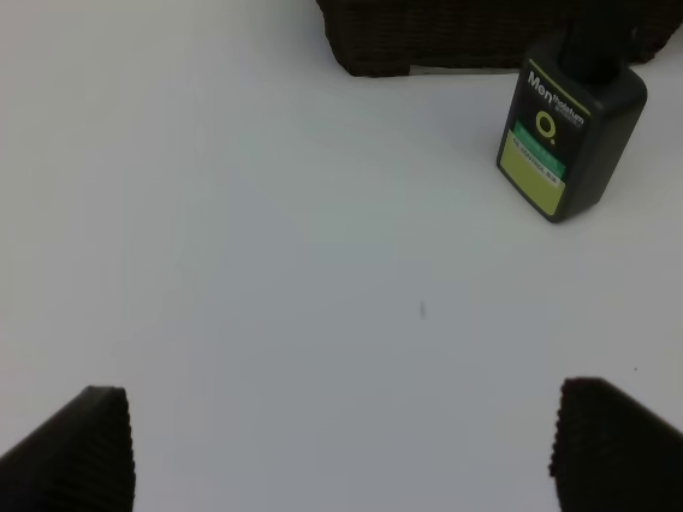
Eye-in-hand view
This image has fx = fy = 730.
Q: Identify whichever of the dark green bottle located at (569, 134) and the dark brown basket located at (461, 19) lies farther from the camera.
(1) the dark brown basket
(2) the dark green bottle
A: 1
Q: What gripper opening do I need for the dark green bottle located at (569, 134)?
(1) 5.2 in
(2) 2.6 in
A: 2
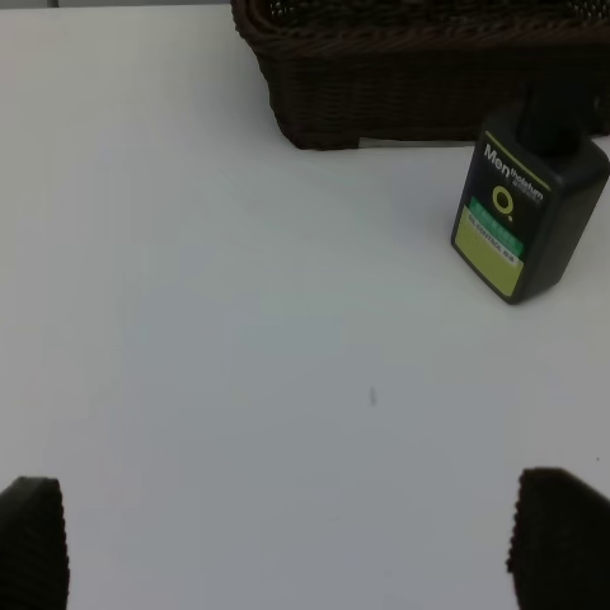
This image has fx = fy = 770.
Q: Identify whichever of the dark green bottle located at (526, 203) and the dark brown basket located at (453, 78) lies farther from the camera.
(1) the dark green bottle
(2) the dark brown basket
A: 2
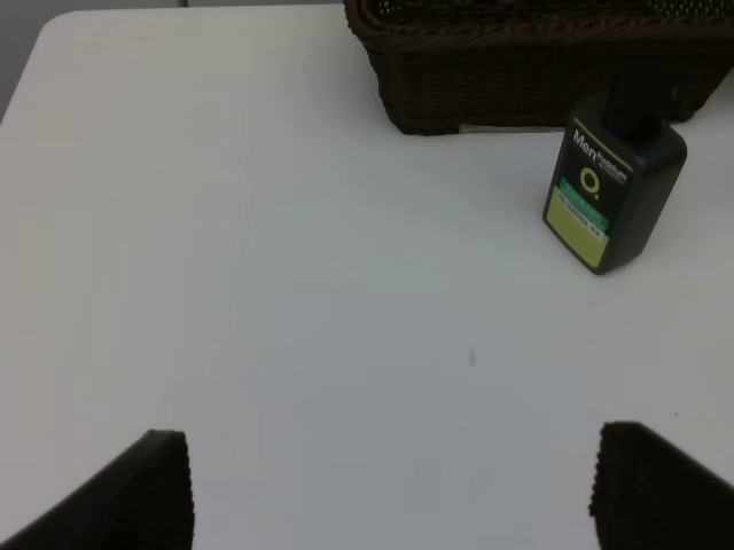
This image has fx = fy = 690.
Q: Identify whichever of the dark basket located at (539, 69) and the dark green bottle located at (614, 185) lies farther from the camera.
(1) the dark basket
(2) the dark green bottle
A: 1
